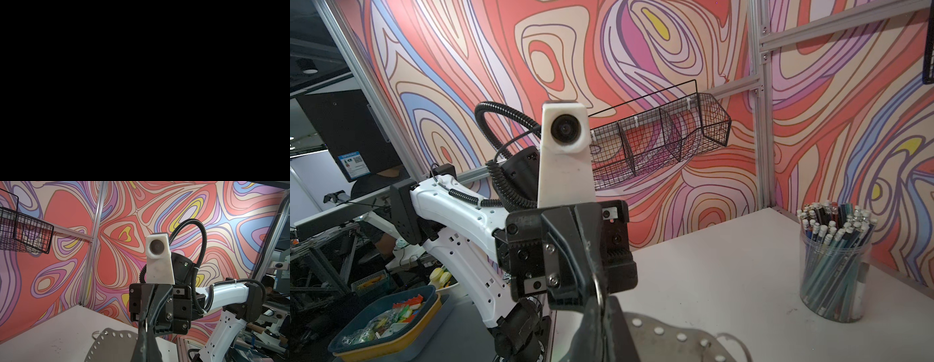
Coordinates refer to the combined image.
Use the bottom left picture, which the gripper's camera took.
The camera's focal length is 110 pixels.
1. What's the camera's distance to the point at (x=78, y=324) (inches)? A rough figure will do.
~24 in
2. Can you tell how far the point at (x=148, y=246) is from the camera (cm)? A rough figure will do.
~18 cm
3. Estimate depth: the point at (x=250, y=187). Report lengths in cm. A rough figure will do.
~58 cm
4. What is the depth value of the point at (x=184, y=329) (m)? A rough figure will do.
~0.17 m
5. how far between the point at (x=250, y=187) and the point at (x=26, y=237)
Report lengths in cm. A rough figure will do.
~107 cm
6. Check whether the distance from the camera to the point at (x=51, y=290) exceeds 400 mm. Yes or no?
yes
